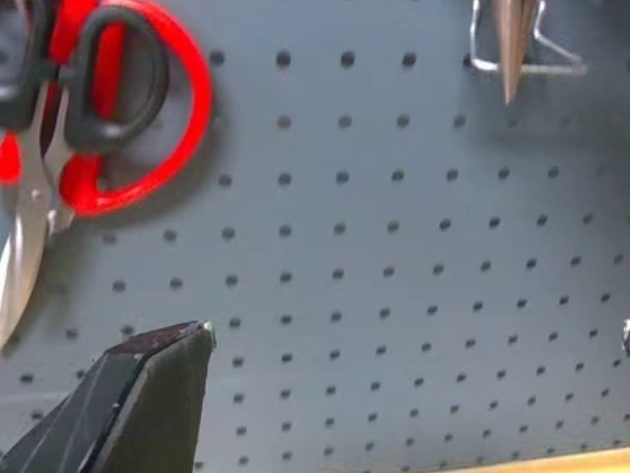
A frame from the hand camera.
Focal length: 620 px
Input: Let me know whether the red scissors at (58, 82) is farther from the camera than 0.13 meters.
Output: Yes.
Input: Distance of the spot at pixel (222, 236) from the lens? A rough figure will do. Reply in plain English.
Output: The spot at pixel (222, 236) lies at roughly 0.27 meters from the camera.
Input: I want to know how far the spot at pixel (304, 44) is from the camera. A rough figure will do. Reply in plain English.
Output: By my estimate, the spot at pixel (304, 44) is 0.23 meters from the camera.
